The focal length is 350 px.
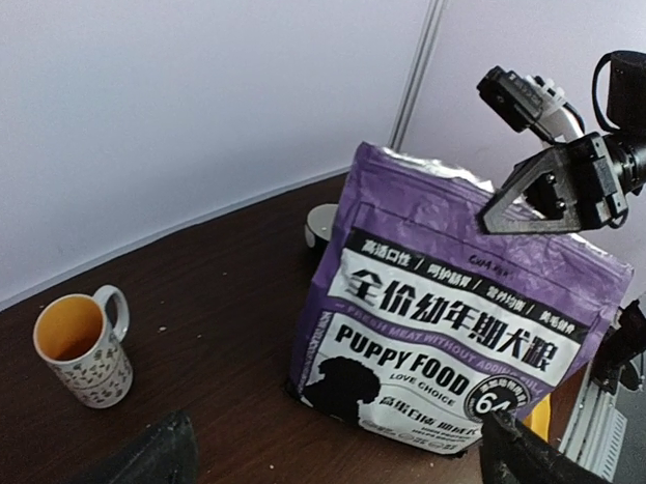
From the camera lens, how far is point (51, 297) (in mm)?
428

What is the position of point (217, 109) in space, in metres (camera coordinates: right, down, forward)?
(-0.181, -0.227, 0.550)

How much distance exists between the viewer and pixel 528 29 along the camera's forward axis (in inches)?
24.02

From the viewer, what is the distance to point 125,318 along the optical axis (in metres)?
0.397

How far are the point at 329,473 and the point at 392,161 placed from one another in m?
0.336

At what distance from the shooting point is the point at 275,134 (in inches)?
26.63

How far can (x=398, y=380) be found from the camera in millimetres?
303

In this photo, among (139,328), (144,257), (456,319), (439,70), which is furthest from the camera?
(439,70)

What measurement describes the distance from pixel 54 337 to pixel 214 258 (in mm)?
297

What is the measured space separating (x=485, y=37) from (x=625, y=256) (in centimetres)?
63.1

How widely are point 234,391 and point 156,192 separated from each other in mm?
361

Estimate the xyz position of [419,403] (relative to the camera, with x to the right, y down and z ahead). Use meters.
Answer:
(0.093, 0.157, 0.305)

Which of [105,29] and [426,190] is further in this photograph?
[105,29]

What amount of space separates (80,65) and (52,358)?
14.30 inches

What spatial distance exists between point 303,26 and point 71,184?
47.7cm

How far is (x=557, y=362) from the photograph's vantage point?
0.802 feet

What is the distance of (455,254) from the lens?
253 mm

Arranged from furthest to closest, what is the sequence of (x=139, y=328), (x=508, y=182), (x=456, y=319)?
1. (x=139, y=328)
2. (x=456, y=319)
3. (x=508, y=182)

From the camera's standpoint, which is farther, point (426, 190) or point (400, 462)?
point (400, 462)

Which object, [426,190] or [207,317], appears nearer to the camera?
[426,190]

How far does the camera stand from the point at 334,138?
80.9 centimetres

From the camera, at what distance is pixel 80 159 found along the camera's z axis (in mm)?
421

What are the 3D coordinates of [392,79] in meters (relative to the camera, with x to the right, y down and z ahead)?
(0.176, -0.422, 0.825)
